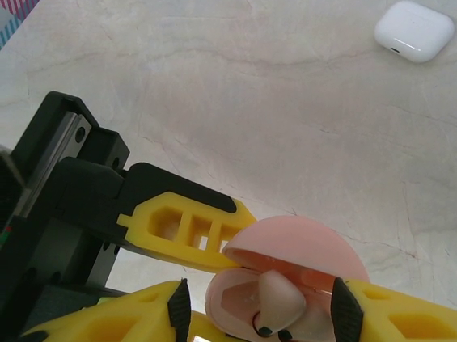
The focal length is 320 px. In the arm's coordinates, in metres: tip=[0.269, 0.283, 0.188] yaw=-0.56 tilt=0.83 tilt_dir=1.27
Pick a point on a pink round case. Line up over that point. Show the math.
Pink round case: pixel (295, 240)
Where the gripper would land: (265, 295)
Gap right in the image ≈ 0.011 m
Gap up in the image ≈ 0.016 m
Image right, in the arm's axes = (cos(yaw), sin(yaw)) = (cos(-0.56), sin(-0.56)) = (0.847, -0.531)
Image up, in the arm's axes = (-sin(yaw), cos(yaw)) = (0.531, 0.847)
Move = gap right × image right + gap up × image up = 0.011 × (0.847, -0.531) + 0.016 × (0.531, 0.847) = (0.018, 0.008) m
Goal = tip + move = (0.269, 0.283) + (0.018, 0.008) = (0.287, 0.291) m
Distance to move = √(0.018² + 0.008²) = 0.01970 m
Already lined up (within 0.02 m)? 0.01970 < 0.02, so yes
